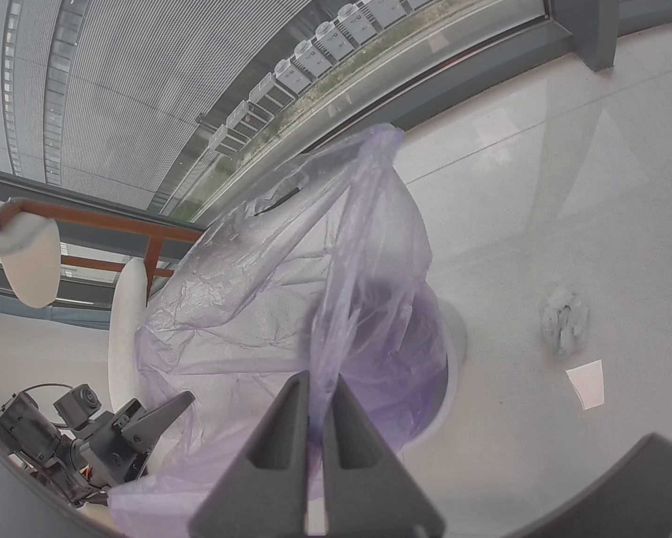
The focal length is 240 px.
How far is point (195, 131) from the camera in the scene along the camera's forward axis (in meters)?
0.530

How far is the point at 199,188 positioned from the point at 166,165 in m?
0.152

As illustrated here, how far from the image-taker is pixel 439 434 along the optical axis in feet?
1.340

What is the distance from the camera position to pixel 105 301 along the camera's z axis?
5.219 ft

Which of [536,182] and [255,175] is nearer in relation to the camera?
[536,182]

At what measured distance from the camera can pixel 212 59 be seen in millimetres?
359

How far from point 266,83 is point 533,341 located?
29.23 inches

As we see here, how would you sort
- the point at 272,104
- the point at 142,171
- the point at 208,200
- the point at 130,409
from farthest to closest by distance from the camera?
the point at 208,200, the point at 142,171, the point at 272,104, the point at 130,409

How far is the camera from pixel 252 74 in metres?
0.418

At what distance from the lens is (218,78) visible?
404mm

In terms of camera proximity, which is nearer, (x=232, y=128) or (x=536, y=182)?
(x=536, y=182)

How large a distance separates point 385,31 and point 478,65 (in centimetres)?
21.4

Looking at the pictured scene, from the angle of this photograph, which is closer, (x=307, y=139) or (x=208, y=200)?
(x=307, y=139)

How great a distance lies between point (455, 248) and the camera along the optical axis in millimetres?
444

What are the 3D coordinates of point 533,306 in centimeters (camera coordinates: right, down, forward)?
(33.7, 6.8, 34.9)

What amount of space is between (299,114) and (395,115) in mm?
245

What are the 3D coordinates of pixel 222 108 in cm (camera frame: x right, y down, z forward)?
(-27.8, -39.3, 48.4)

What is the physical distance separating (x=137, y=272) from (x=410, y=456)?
2.177 ft

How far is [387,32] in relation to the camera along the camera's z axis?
1.182 feet

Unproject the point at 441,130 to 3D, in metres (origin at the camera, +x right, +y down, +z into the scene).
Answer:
(0.243, -0.306, 0.475)

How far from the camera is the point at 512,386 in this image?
0.350 m

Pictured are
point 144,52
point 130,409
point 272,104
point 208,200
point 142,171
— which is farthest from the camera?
point 208,200

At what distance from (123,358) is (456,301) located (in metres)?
0.597
